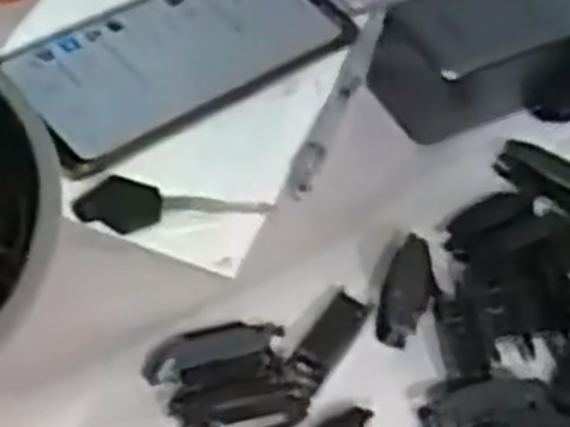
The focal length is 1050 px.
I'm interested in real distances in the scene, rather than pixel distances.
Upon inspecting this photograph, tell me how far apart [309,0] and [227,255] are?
152 millimetres

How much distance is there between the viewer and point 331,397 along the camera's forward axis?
404 mm

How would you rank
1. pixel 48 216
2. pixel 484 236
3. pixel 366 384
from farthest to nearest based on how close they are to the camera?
1. pixel 484 236
2. pixel 366 384
3. pixel 48 216

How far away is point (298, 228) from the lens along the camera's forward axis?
0.449 m

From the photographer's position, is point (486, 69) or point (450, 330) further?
point (486, 69)

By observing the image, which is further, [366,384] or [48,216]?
[366,384]

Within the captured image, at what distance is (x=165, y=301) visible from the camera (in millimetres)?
422

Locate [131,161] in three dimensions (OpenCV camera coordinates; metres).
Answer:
(-0.066, -0.022, 0.454)

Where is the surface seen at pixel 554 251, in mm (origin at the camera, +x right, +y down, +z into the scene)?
(116, 16, 447)

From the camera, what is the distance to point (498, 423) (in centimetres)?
39.3

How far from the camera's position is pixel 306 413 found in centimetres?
39.7

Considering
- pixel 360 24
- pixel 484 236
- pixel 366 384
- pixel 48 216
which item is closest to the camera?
pixel 48 216

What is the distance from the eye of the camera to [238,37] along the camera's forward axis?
50.2 centimetres

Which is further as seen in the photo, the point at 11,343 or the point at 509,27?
the point at 509,27

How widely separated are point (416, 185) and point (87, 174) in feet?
0.478

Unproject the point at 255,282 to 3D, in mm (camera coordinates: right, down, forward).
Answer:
(-12, 28, 422)

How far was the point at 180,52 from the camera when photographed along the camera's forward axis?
1.610 ft

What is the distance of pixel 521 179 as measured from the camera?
0.479 meters

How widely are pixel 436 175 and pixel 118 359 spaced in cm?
17.2

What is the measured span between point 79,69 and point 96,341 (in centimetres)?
14.0

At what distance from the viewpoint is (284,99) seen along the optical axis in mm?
490

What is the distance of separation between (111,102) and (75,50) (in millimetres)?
34

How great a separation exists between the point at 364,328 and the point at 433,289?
3.5cm
